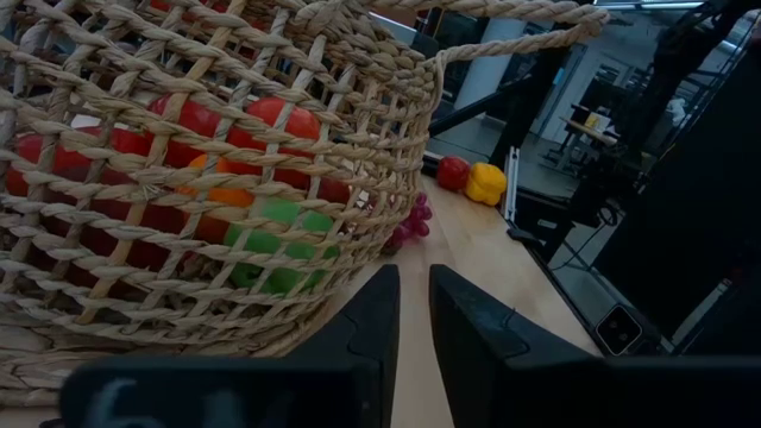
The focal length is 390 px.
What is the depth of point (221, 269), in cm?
20.6
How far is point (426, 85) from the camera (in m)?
0.285
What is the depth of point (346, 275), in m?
0.279
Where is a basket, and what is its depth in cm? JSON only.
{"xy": [120, 285], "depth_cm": 20.2}
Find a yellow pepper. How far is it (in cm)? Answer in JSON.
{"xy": [488, 180], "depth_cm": 70.9}
